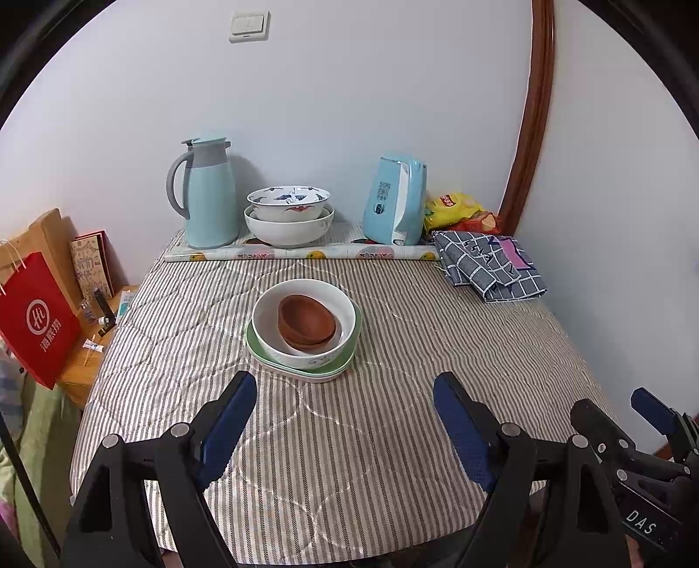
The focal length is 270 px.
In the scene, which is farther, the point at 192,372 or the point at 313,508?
the point at 192,372

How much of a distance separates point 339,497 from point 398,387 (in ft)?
0.525

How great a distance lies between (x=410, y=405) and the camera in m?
0.312

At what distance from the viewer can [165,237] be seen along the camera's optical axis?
0.617 metres

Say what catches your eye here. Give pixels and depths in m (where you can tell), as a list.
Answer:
- brown bowl (306,321): 0.327 m
- blue kettle (396,201): 0.536 m
- red bag (37,315)
- green plate (357,326)
- rolled mat (302,254): 0.523 m
- folded checked cloth (489,267)

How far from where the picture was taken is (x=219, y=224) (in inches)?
20.20

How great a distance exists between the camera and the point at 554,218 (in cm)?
56.8

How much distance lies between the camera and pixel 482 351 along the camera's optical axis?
393 millimetres

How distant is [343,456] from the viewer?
256 mm

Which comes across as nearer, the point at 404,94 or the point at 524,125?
the point at 404,94

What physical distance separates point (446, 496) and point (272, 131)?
2.424 ft

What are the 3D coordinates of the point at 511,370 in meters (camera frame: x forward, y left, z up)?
(0.365, -0.268, -0.107)

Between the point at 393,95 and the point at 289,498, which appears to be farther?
the point at 393,95

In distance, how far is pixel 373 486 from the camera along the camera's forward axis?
23.2 cm

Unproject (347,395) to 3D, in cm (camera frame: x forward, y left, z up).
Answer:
(31.5, -0.2, -11.1)

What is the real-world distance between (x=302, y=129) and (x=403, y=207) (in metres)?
0.303

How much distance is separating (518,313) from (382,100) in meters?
0.583

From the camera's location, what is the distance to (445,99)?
51.5cm
